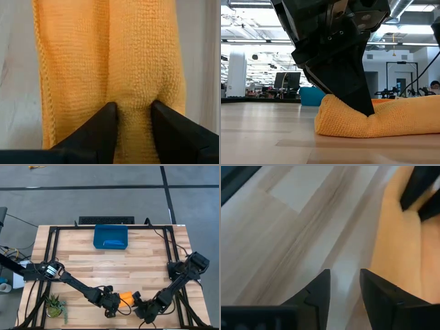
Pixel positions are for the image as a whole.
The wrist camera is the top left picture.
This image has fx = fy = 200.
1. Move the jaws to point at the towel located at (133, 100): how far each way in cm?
right by 0 and up by 1
